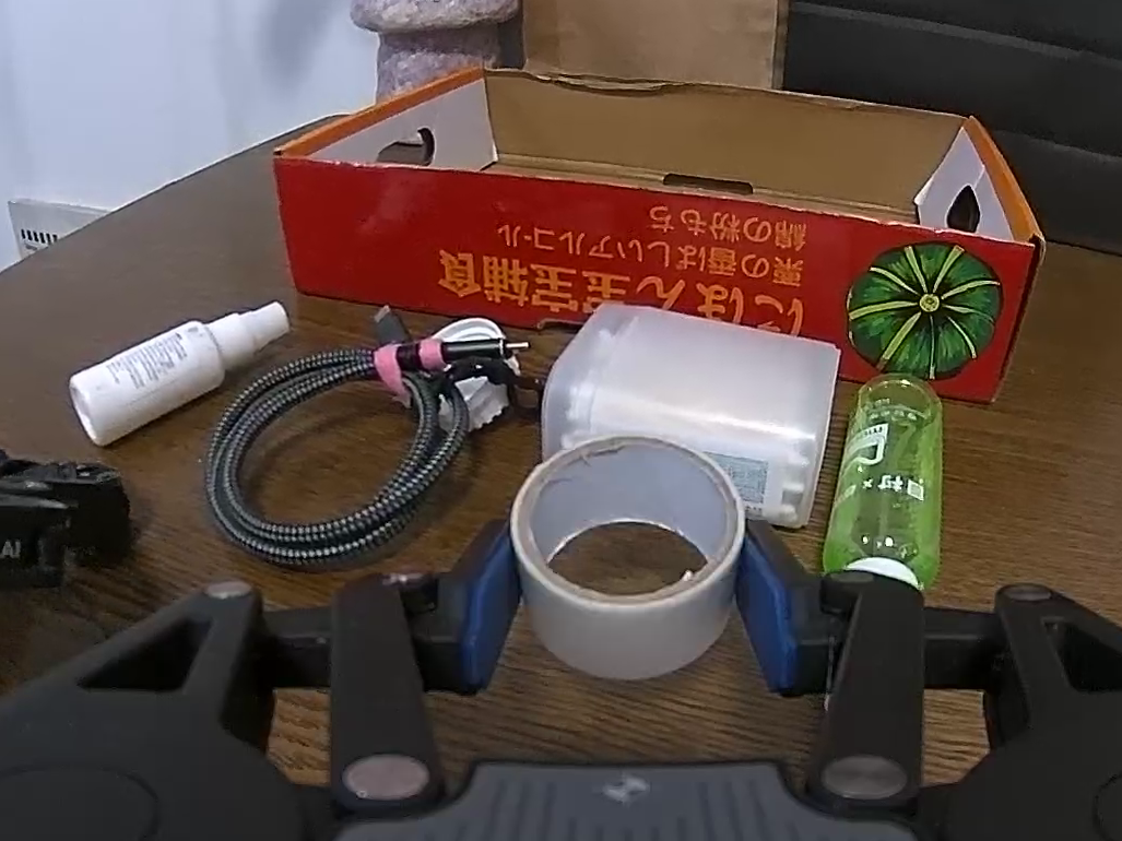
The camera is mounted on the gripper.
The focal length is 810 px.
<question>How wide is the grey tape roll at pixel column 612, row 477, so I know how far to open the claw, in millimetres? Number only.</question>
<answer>36</answer>
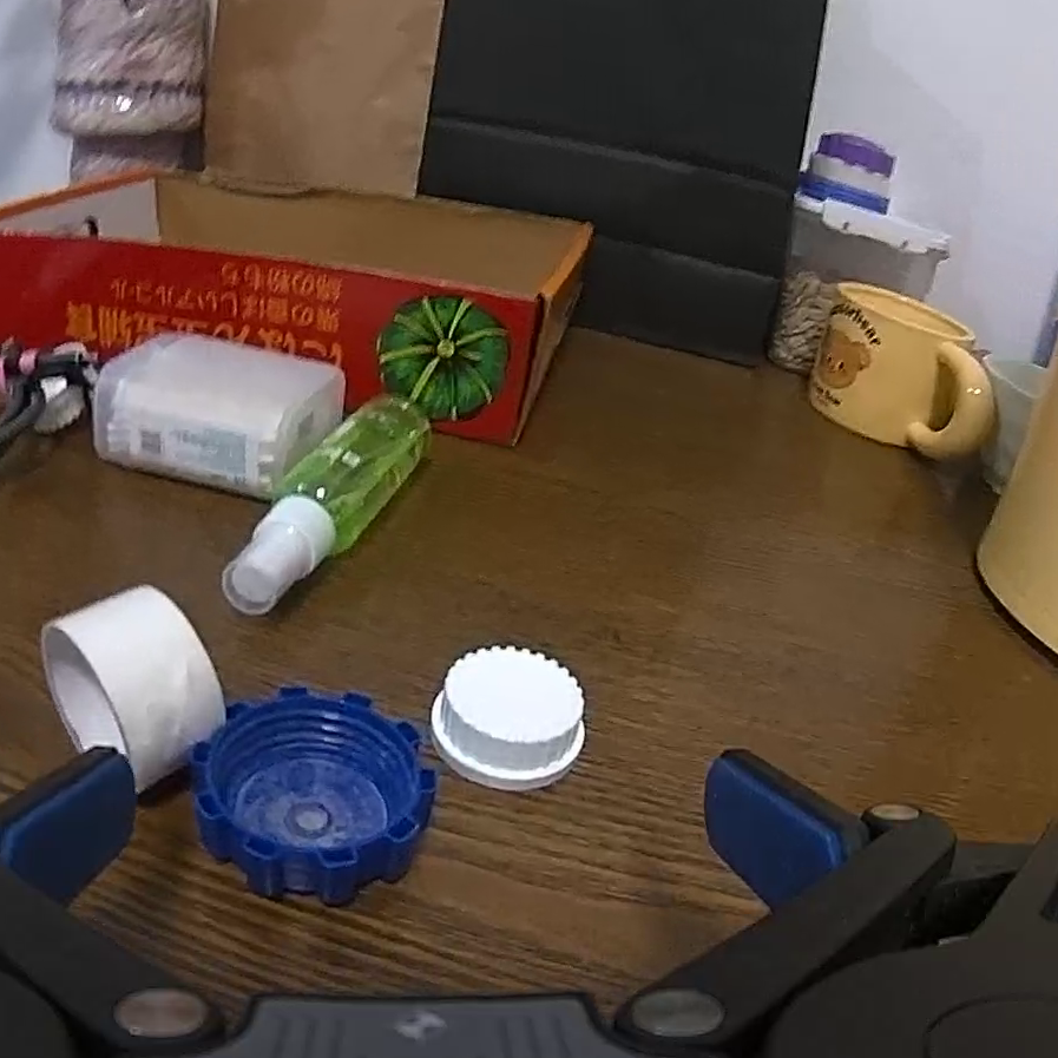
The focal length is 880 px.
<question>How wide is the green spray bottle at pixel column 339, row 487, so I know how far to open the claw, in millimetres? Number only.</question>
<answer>32</answer>
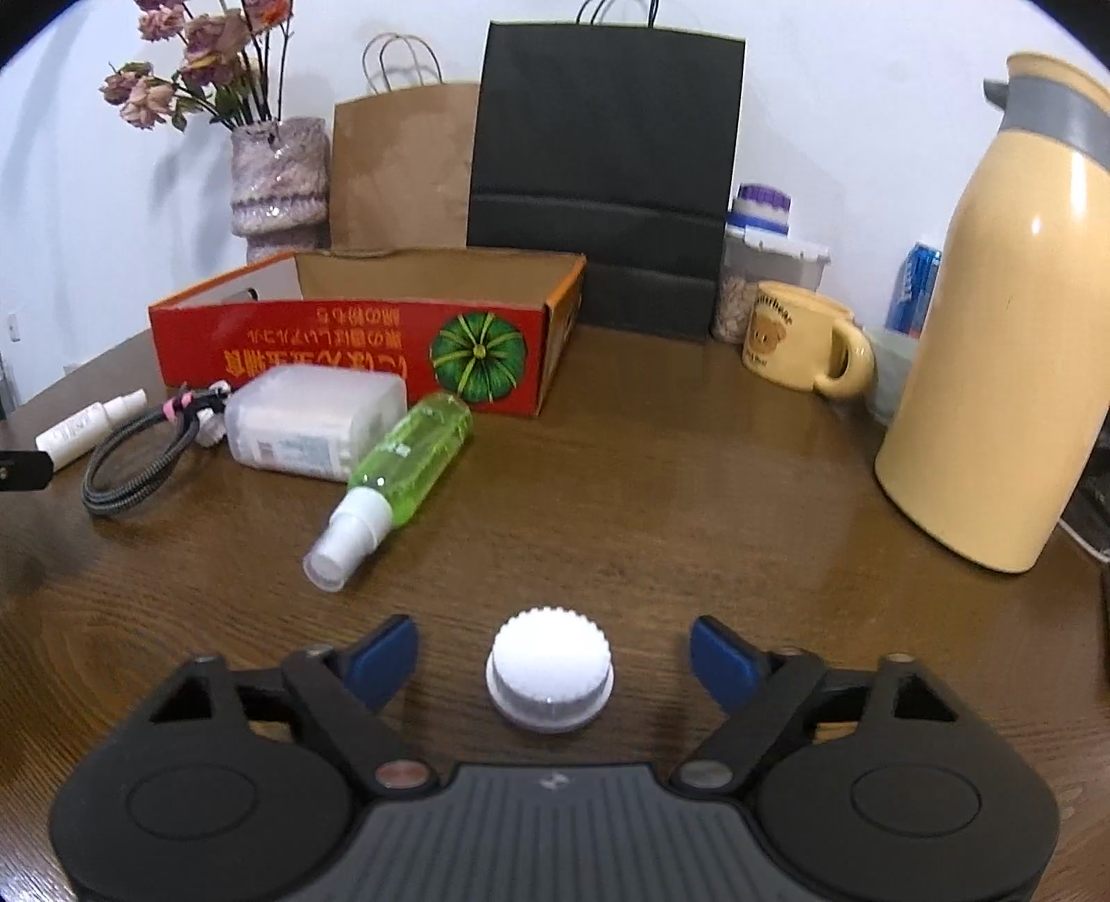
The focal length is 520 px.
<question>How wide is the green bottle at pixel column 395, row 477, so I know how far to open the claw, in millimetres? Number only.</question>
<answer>32</answer>
